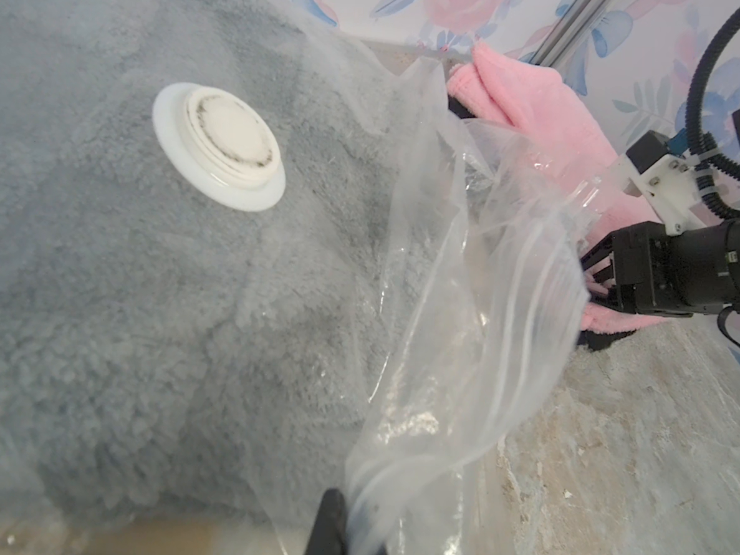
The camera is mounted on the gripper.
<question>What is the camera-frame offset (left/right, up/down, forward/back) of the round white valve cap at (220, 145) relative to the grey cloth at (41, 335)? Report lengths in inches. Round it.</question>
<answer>right: 1 in, up: 2 in and forward: 2 in</answer>
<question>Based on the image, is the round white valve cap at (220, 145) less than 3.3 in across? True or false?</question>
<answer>true</answer>
